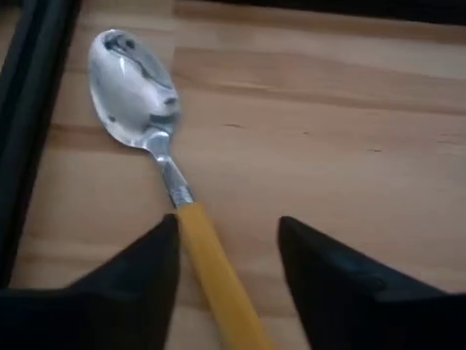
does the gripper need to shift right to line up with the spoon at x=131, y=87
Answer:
No
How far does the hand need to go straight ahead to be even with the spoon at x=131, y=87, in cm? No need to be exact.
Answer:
7 centimetres.
